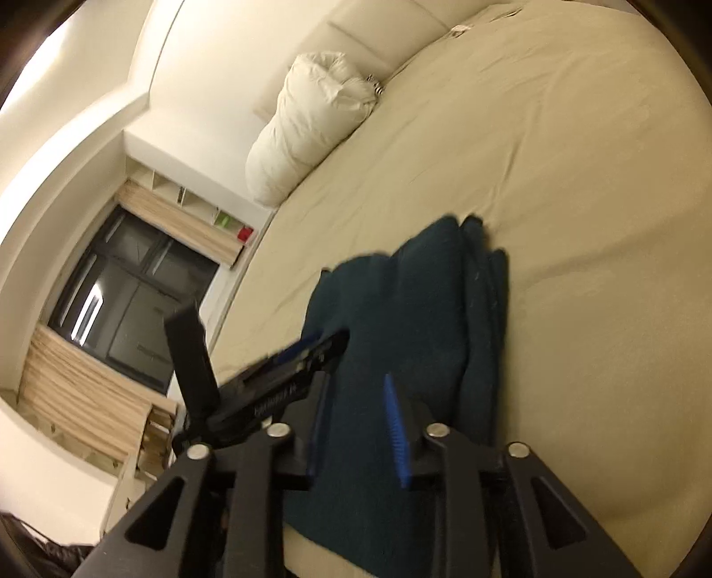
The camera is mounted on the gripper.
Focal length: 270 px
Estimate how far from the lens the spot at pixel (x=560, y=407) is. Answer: About 98 millimetres.
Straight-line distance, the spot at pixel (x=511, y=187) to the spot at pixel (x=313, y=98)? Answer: About 1092 millimetres.
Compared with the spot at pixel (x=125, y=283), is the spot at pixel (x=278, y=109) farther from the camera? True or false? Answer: False.
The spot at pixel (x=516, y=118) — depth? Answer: About 211 millimetres.
